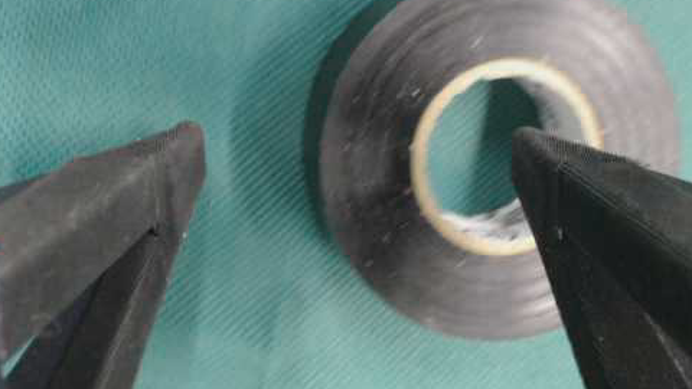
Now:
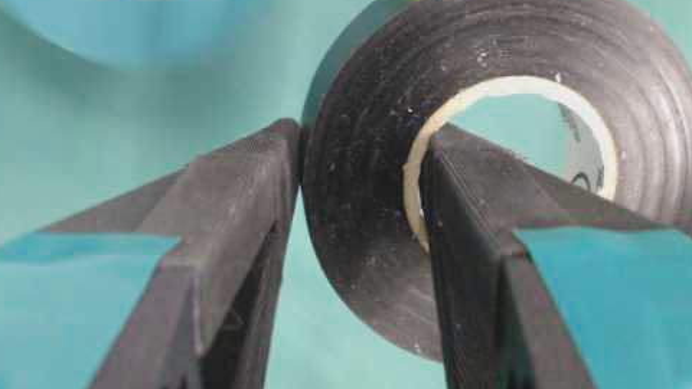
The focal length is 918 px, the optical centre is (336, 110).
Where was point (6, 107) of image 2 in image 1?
out of view
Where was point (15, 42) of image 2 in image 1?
out of view
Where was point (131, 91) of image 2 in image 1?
out of view
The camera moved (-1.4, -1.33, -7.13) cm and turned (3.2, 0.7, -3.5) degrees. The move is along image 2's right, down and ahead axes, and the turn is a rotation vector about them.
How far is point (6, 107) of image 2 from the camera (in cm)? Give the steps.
Same point in image 1: out of view, so can't triangulate
Depth by eye ~ 22.5 cm
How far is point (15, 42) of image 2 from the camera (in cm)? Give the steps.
Same point in image 1: out of view, so can't triangulate
Depth by eye ~ 22.4 cm
